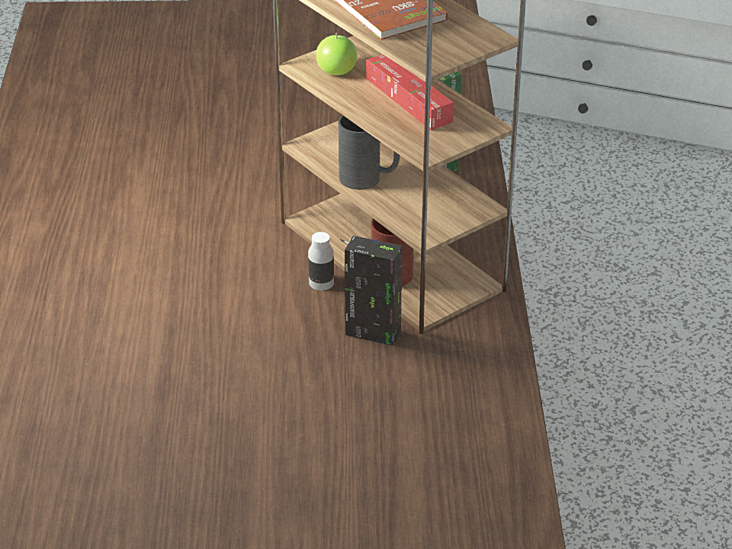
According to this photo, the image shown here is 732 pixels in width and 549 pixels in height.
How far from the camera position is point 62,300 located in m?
2.733

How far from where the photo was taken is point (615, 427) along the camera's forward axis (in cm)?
345.6

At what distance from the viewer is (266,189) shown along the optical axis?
9.815 ft

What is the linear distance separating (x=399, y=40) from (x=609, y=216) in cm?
172.0

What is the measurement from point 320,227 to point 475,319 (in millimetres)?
361

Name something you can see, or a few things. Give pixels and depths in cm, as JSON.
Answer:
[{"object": "box", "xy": [409, 91], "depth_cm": 257.0}, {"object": "bottle", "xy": [321, 262], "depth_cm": 271.7}]

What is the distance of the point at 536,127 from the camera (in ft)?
14.411

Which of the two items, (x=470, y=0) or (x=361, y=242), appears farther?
(x=470, y=0)

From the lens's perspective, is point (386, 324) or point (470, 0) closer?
point (386, 324)

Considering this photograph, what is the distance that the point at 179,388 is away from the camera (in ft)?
8.387

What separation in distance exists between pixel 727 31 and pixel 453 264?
161.2 centimetres

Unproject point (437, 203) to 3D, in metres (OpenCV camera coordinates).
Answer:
(0.118, -0.116, 2.664)

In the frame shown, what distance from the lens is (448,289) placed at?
2.741 metres

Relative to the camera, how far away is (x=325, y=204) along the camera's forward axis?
293.7 centimetres

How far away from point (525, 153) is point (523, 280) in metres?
0.551

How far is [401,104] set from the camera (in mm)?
2599

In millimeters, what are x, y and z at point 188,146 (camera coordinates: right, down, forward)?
(-341, -246, 3105)

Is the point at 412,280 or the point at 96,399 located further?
the point at 412,280
